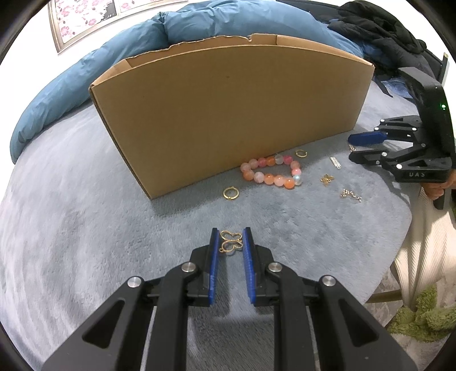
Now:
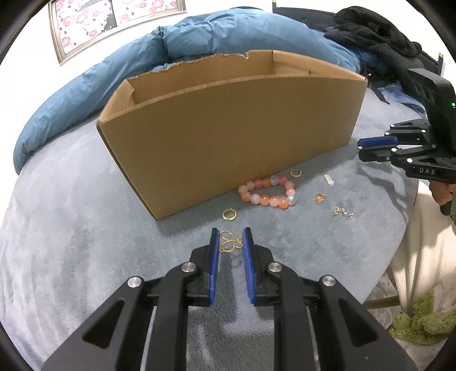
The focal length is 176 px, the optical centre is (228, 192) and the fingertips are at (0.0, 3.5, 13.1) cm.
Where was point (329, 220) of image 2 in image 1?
[337, 202]
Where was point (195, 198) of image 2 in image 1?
[194, 175]
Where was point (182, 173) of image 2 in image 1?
[180, 146]
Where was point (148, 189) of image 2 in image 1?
[143, 165]
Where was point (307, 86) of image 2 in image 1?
[313, 65]
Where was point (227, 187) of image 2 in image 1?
[228, 165]
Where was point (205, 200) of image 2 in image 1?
[204, 178]
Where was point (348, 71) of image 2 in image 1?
[354, 56]
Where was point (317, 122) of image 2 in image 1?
[325, 102]
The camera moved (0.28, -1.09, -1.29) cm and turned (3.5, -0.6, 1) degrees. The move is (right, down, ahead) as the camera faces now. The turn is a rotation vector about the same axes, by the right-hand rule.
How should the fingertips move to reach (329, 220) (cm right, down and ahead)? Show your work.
Match in image 1: (337, 202)
Lens distortion: too large to triangulate
Estimated depth ≈ 14.6 cm
Right of the camera ≈ 9.7 cm
Down from the camera ≈ 2.6 cm
Offset = (right, down, depth) - fingertips = (9.7, 2.6, 14.6) - (0.0, 3.5, 13.1) = (9.7, -0.9, 1.5) cm
Would the fingertips close on that exact spot? no
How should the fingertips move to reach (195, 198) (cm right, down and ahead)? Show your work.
Match in image 1: (194, 175)
Lens distortion: small
Corrected for the turn = (194, 175) rotated by (-3.5, 0.6, -1) degrees = (196, 186)
Parallax in y = 186 - 198 = -12 px
Pixels from centre = 186 - 192 = -6 px
Depth = (focal length * move down - pixels from centre * move ahead) / parallax = (176 * (-1.09) - (-6) * (-1.29)) / (-12) = (-191.84 - 7.74) / (-12) = -199.58 / (-12) = 16.6 cm
Right of the camera = (x - centre x) * depth / focal length = (195 - 228) * 16.6 / 176 = -3.1 cm
Down from the camera = (y - centre y) * depth / focal length = (198 - 192) * 16.6 / 176 = 0.6 cm
Offset = (right, down, depth) - fingertips = (-3.1, 0.6, 16.6) - (0.0, 3.5, 13.1) = (-3.1, -2.9, 3.5) cm
Would the fingertips close on that exact spot? no
